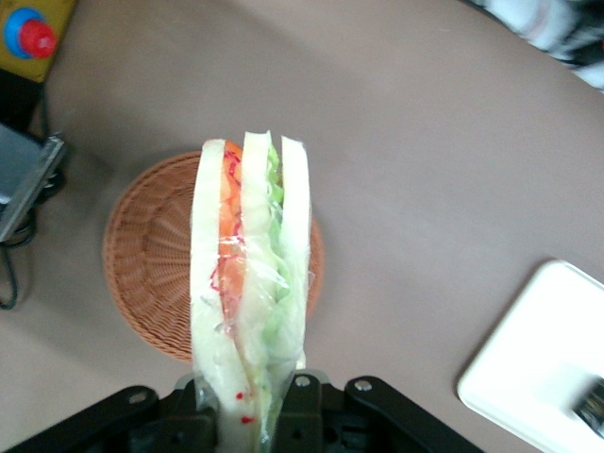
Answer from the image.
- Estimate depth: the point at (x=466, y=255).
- 54.3 cm.
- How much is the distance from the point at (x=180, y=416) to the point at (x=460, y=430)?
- My estimate is 62.3 cm.
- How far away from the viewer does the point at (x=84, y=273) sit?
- Maybe 55.1 cm.
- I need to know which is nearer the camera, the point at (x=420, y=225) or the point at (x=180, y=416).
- The point at (x=180, y=416) is closer.
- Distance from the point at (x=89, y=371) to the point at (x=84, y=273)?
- Approximately 15.9 cm.
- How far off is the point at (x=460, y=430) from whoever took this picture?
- Depth: 58.0 cm.
